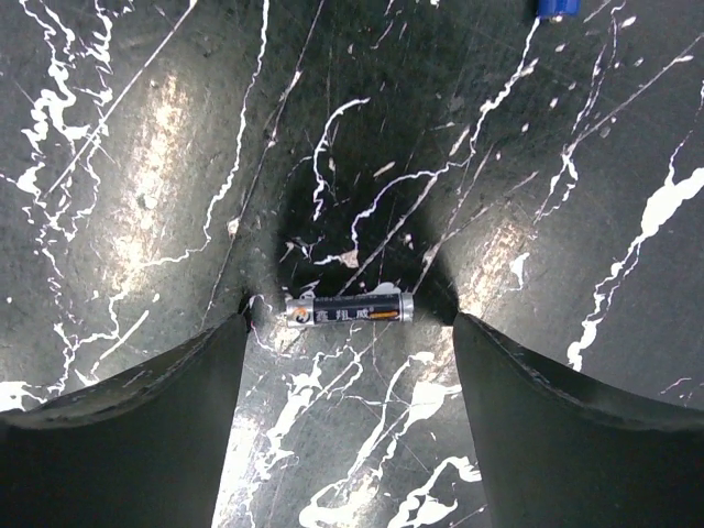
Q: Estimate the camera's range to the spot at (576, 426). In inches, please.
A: around 2.7 in
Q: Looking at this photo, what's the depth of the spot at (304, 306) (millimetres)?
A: around 149 mm
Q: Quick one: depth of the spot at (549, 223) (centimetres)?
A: around 14.3 cm
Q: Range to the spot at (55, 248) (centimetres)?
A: around 14.0 cm
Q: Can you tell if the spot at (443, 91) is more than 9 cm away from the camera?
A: yes
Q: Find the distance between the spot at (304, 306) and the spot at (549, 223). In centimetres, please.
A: around 8.7 cm
